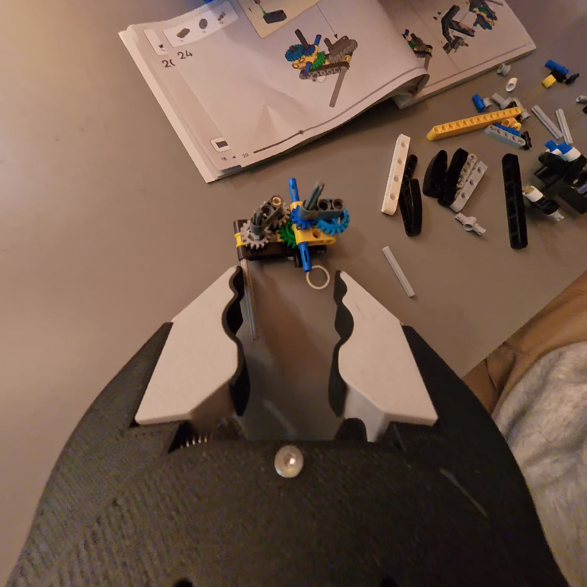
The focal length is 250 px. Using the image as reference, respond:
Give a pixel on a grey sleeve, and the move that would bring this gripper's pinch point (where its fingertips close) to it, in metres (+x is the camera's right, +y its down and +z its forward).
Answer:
[546, 429], offset (0.202, 0.123, 0.044)

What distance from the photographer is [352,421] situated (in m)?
0.06

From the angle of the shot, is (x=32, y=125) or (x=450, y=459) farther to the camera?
(x=32, y=125)

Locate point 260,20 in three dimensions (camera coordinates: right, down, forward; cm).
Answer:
(-2.4, -19.8, 17.9)

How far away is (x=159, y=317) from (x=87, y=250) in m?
0.06

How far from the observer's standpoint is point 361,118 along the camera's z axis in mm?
199

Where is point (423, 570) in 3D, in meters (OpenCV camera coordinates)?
(0.020, 0.042, 0.038)

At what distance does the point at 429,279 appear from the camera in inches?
7.18

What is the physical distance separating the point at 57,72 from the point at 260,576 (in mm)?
264

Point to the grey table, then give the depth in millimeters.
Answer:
(79, 206), 145 millimeters

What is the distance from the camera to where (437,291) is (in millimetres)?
182

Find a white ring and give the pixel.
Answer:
[318,280]

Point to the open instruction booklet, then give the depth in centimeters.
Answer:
(270,82), 17.8 centimeters

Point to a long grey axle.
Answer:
[249, 298]

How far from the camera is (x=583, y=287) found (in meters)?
0.25

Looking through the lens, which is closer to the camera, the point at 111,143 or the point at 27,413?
the point at 27,413

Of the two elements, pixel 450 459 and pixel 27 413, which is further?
pixel 27 413

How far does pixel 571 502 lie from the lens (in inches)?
6.63

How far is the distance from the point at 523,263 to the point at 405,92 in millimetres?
167

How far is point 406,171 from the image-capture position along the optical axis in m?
0.20

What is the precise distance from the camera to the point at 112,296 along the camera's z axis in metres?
0.14

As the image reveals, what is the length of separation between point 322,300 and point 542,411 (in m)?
0.21
